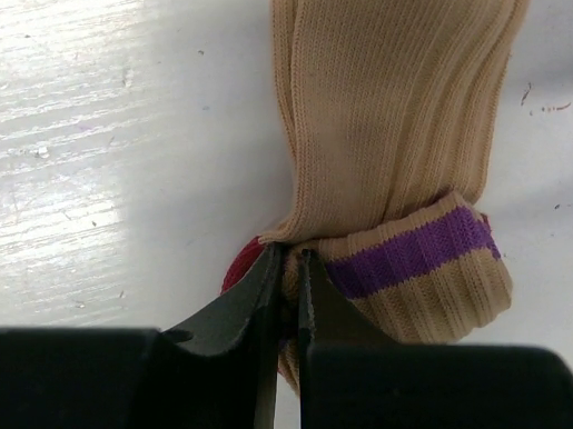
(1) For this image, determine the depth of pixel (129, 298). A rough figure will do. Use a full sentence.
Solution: In camera coordinates, pixel (129, 298) has a depth of 16 cm.
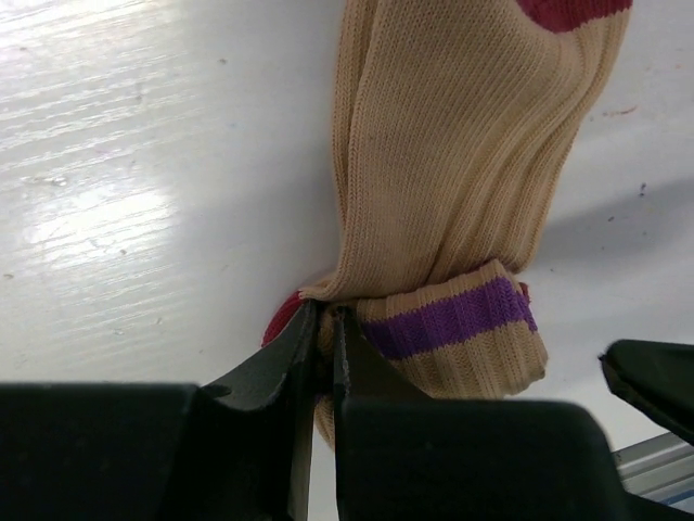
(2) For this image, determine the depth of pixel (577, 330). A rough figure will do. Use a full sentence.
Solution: In camera coordinates, pixel (577, 330) has a depth of 20 cm.
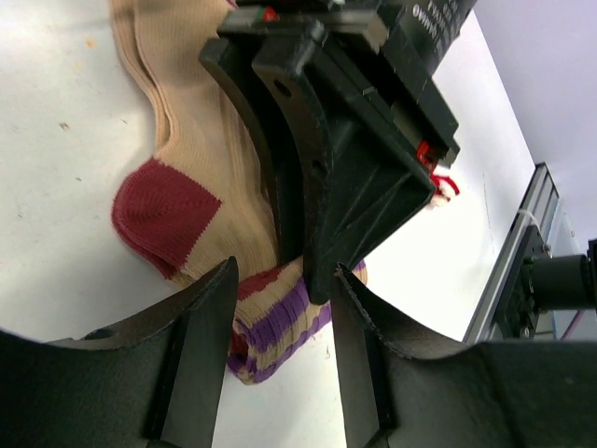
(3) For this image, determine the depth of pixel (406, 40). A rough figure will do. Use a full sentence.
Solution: In camera coordinates, pixel (406, 40) has a depth of 12 cm.
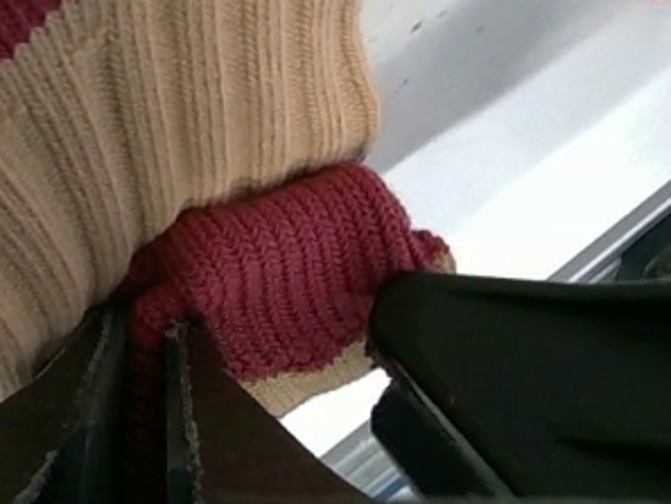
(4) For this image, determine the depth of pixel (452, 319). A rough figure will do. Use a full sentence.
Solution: In camera coordinates, pixel (452, 319) has a depth of 14 cm.
